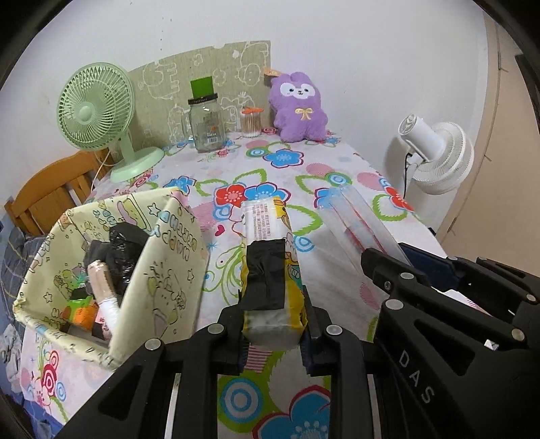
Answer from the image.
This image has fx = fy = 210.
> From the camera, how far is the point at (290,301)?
79 millimeters
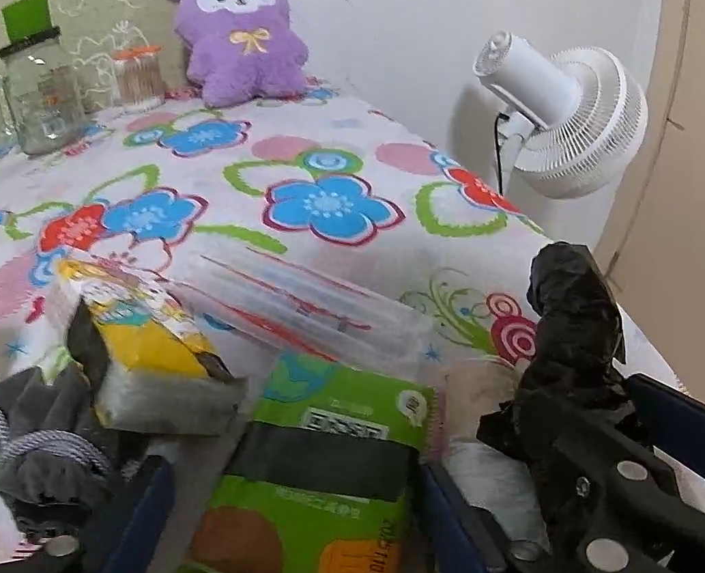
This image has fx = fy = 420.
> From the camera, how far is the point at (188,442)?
129 millimeters
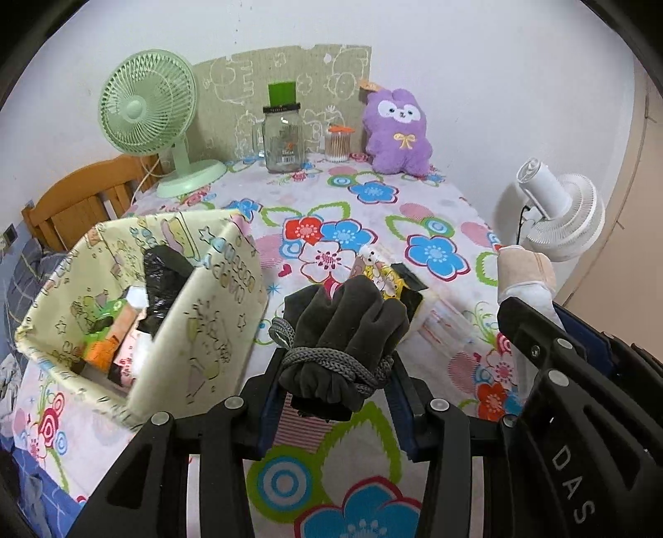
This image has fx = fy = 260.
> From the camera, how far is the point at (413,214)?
351 millimeters
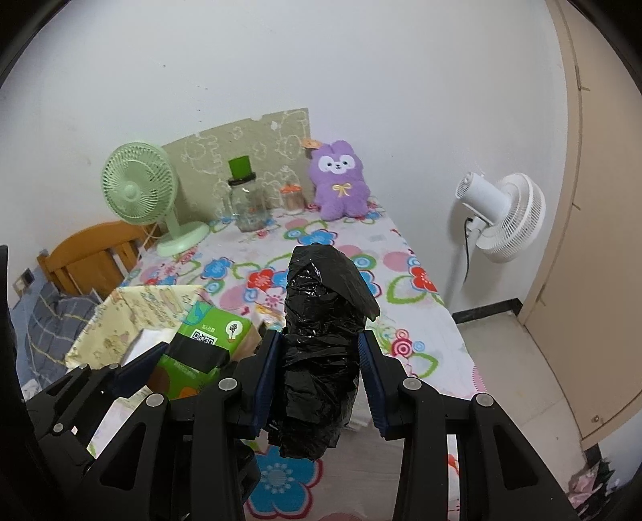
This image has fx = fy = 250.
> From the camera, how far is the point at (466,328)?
1100 millimeters
